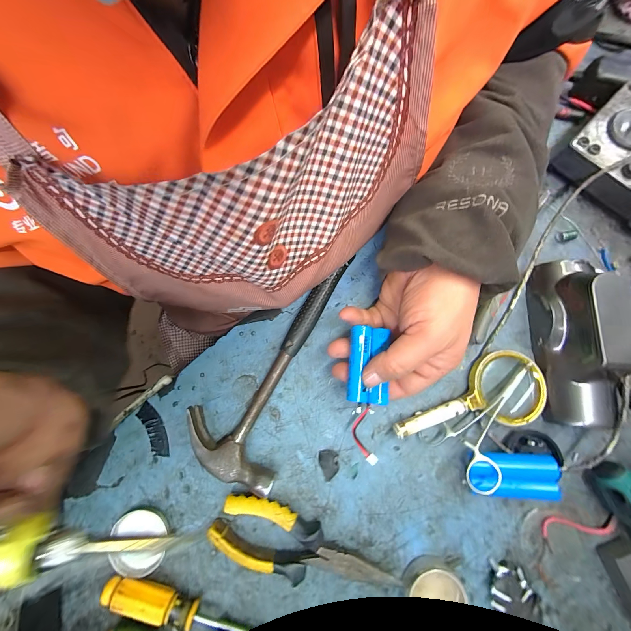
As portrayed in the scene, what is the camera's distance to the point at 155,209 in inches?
4.95

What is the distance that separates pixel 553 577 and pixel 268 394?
29.2 cm

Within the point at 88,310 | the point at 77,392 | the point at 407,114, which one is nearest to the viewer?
the point at 407,114

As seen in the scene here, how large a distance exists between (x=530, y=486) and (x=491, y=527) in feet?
0.188

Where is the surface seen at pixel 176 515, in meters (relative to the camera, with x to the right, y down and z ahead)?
(-0.129, 0.185, 0.251)

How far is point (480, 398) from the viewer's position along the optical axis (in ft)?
0.832

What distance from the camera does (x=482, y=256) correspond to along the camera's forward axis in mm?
188

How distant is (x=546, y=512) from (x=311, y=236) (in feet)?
1.042

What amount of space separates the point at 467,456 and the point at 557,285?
18.5 centimetres

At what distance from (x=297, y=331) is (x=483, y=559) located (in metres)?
0.259

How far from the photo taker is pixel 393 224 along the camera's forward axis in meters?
0.239

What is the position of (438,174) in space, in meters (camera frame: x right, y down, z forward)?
(0.098, -0.112, 0.216)

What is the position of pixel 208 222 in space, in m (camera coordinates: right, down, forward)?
(-0.053, -0.046, 0.135)

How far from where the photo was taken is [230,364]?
0.280 m

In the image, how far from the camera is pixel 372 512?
246mm

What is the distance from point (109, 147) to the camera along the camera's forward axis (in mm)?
126

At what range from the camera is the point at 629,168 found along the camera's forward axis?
27.2 centimetres

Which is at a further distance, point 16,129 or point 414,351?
point 414,351

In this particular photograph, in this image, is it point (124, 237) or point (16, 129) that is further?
point (124, 237)

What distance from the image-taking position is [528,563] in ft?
0.772

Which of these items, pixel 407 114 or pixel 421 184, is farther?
pixel 421 184

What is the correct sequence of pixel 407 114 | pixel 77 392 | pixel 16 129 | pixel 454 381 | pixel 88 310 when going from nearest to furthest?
pixel 16 129, pixel 407 114, pixel 77 392, pixel 88 310, pixel 454 381

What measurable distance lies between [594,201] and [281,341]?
0.381 meters
